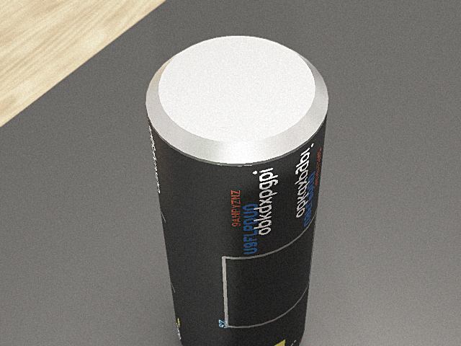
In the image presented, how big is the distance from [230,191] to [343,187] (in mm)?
164

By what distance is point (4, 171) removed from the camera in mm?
381

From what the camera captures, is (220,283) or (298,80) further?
(220,283)

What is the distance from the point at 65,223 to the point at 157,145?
15.3 centimetres

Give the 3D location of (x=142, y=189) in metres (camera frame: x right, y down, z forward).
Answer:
(-0.042, 0.008, 0.372)

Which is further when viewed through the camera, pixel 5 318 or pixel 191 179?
pixel 5 318

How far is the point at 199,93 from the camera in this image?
0.720 feet

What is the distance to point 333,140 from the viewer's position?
39.1cm

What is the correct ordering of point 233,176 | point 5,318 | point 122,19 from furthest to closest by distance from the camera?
point 122,19, point 5,318, point 233,176

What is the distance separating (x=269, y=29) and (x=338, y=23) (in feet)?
0.136

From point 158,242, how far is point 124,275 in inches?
0.88

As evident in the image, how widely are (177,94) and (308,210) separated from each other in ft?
0.184

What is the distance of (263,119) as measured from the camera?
0.696ft

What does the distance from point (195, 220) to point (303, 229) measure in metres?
0.037

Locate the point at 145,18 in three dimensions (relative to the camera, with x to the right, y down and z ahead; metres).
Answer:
(-0.051, -0.092, 0.460)

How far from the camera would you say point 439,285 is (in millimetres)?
333

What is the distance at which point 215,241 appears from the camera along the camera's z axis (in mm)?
235

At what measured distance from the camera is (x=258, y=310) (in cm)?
26.5

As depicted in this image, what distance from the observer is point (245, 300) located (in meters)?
0.259

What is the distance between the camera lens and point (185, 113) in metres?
0.214

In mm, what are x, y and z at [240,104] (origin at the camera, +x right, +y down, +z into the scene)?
(3, -19, 216)

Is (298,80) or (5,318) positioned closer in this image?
(298,80)

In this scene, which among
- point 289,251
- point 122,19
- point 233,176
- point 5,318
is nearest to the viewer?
point 233,176
